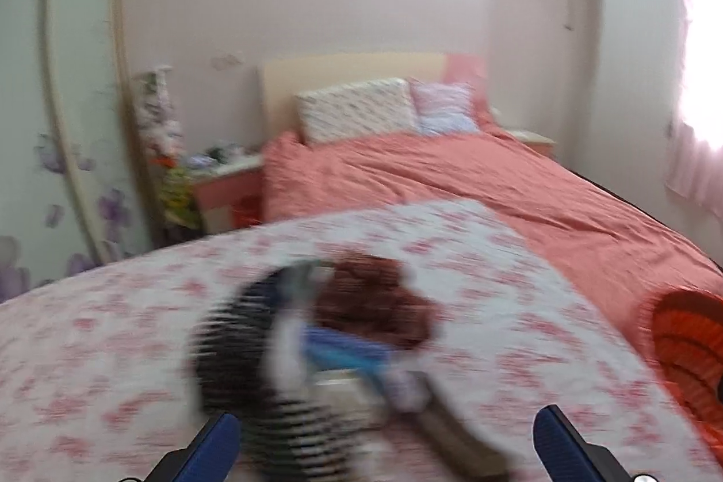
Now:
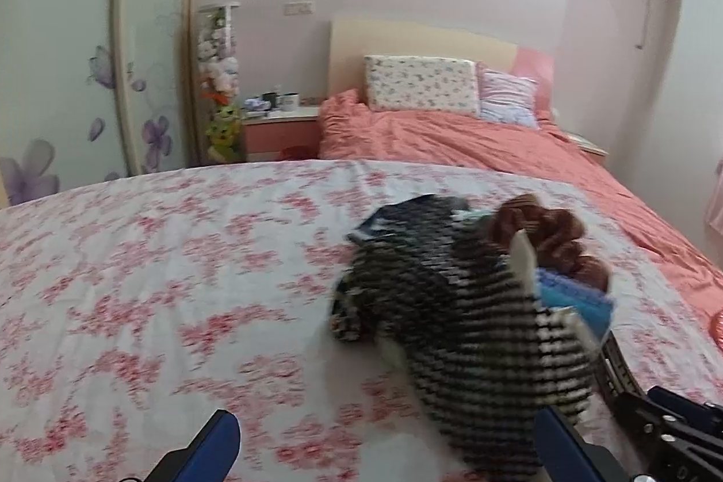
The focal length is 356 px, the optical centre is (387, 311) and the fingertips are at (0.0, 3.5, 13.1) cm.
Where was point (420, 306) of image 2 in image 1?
[238, 389]
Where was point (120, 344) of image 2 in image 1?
[68, 430]
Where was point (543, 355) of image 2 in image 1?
[290, 430]
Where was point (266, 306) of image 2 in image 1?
[161, 390]
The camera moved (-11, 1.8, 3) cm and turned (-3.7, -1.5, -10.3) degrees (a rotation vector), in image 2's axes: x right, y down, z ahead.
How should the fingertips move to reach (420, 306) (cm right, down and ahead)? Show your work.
Match in image 1: (238, 389)
Lens distortion: too large to triangulate
Depth by eye ≈ 17.8 cm
Right of the camera = (x - centre x) × depth / focal length = (420 - 387) × 17.8 / 356 = 1.6 cm
Down from the camera = (y - centre y) × depth / focal length = (306 - 311) × 17.8 / 356 = -0.2 cm
From the fingertips = (right, down, depth) - fingertips = (1.6, -0.2, 17.8) - (0.0, 3.5, 13.1) = (1.6, -3.7, 4.7) cm
Would closing now pinch that exact spot? no
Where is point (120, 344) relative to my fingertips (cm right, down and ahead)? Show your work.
Match in image 1: (68, 430)
Lens distortion: too large to triangulate
Depth by eye ≈ 18.2 cm
Right of the camera ≈ -17.3 cm
Down from the camera ≈ 2.1 cm
From the fingertips = (right, down, depth) - fingertips = (-17.3, 2.1, 18.2) - (0.0, 3.5, 13.1) = (-17.3, -1.4, 5.1) cm
Would closing now pinch that exact spot? no
